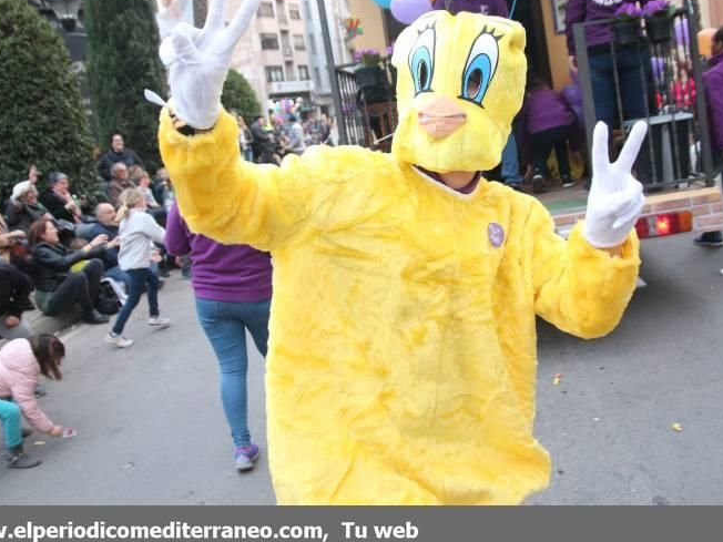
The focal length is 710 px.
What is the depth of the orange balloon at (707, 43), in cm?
876.6
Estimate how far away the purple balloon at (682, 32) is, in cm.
621.5
